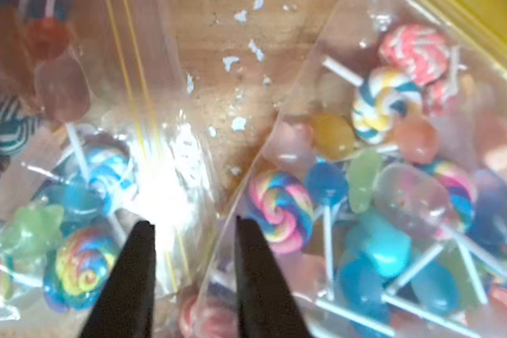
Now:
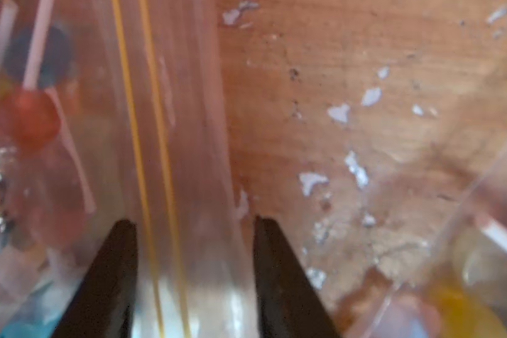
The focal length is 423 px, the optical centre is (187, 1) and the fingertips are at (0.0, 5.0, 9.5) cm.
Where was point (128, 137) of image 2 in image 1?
[114, 49]
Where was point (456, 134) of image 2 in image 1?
[309, 19]
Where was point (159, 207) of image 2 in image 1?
[139, 93]
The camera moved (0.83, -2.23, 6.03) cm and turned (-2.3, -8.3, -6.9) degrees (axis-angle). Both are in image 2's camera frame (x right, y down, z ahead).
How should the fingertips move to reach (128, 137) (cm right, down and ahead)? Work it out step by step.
In image 1: (114, 49)
Lens distortion: small
Without the rotation = (114, 49) rotated by (2.3, 8.3, 6.9) degrees = (172, 26)
Parallax in y = 26 - 137 = -111 px
Pixels from centre = 26 - 1 = 25 px
Depth = (focal length * move down - pixels from centre * move ahead) / parallax = (423 * (-2.23) - 25 * 6.03) / (-111) = (-943.29 - 150.75) / (-111) = -1094.04 / (-111) = 9.9 cm
Right of the camera ~ -1.4 cm
Down from the camera ~ 3.0 cm
Offset = (right, down, depth) - fingertips = (-1.4, 3.0, 9.9) - (0.0, 5.0, 9.5) = (-1.4, -2.0, 0.4) cm
Between the fingers? maybe
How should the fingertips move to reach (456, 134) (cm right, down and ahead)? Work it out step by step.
In image 1: (309, 19)
Lens distortion: small
Without the rotation = (309, 19) rotated by (2.3, 8.3, 6.9) degrees = (376, 22)
Parallax in y = 22 - 134 = -112 px
Pixels from centre = 22 - 1 = 21 px
Depth = (focal length * move down - pixels from centre * move ahead) / parallax = (423 * (-2.23) - 21 * 6.03) / (-112) = (-943.29 - 126.63) / (-112) = -1069.92 / (-112) = 9.6 cm
Right of the camera ~ 6.1 cm
Down from the camera ~ 2.8 cm
Offset = (right, down, depth) - fingertips = (6.1, 2.8, 9.6) - (0.0, 5.0, 9.5) = (6.1, -2.2, 0.1) cm
Between the fingers? no
